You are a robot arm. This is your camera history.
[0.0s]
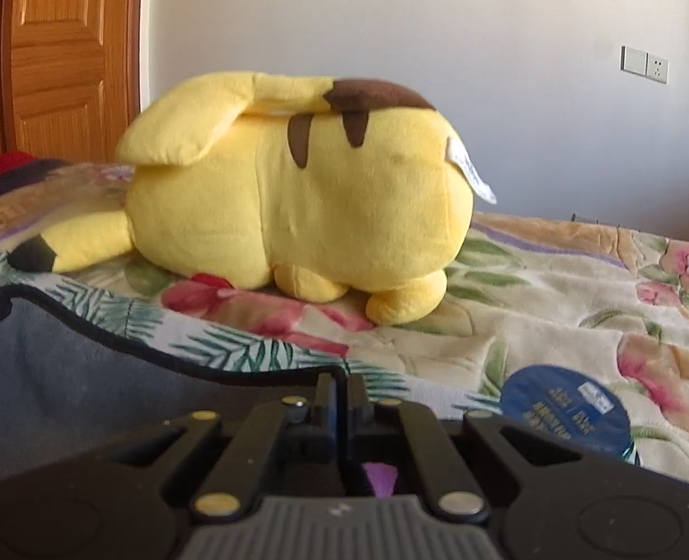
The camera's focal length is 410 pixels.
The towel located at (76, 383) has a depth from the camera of 0.182 m.
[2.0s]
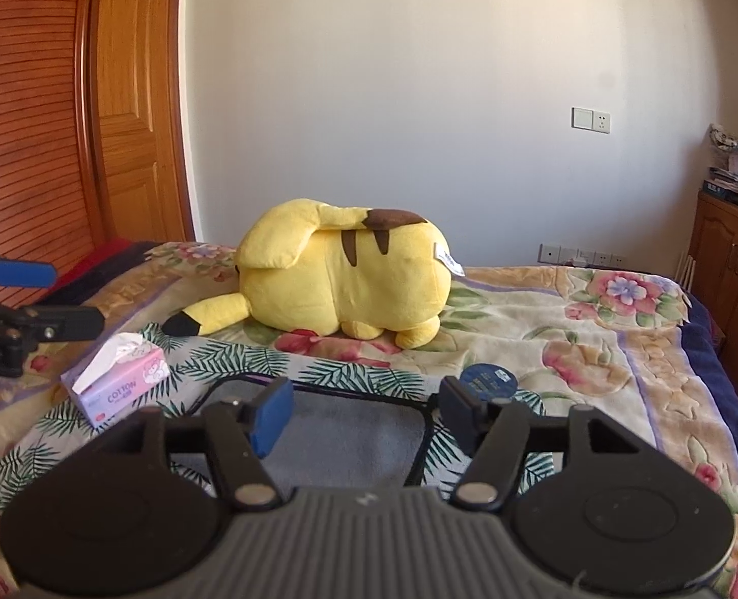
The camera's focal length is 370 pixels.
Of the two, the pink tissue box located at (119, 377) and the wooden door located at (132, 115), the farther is the wooden door.
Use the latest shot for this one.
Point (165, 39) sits 1.338 m from the camera.
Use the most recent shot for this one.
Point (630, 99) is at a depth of 1.084 m.
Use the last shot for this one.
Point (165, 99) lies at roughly 1.479 m from the camera.
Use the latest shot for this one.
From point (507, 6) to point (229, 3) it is 1.273 m.
